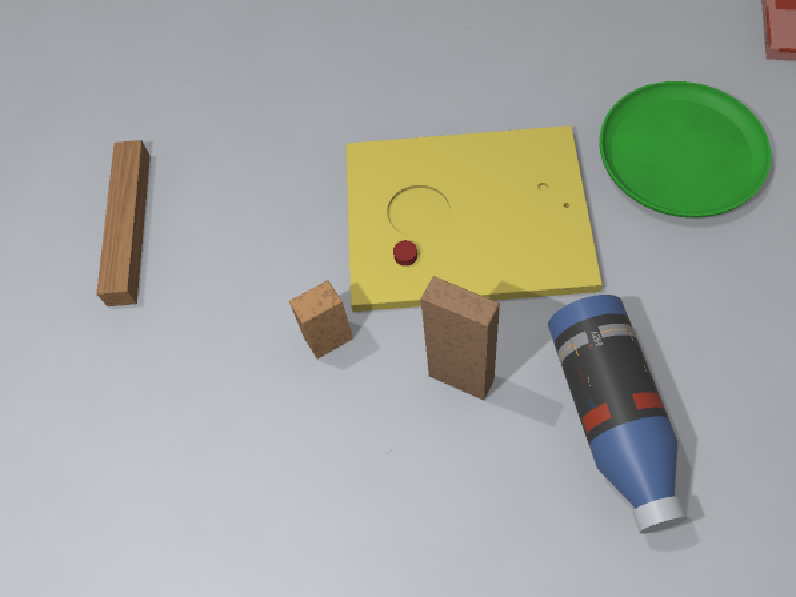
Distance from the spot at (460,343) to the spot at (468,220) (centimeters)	15
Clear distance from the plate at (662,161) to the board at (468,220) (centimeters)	2
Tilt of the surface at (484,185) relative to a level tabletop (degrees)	0
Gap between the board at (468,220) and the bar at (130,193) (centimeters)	16
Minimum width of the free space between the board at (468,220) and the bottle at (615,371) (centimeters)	3
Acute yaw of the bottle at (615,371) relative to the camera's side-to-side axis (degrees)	78
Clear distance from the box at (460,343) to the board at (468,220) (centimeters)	4
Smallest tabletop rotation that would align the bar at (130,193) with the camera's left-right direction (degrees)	86
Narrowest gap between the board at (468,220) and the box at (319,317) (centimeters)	1
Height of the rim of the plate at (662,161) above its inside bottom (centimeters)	1
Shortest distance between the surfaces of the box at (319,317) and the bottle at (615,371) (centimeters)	14
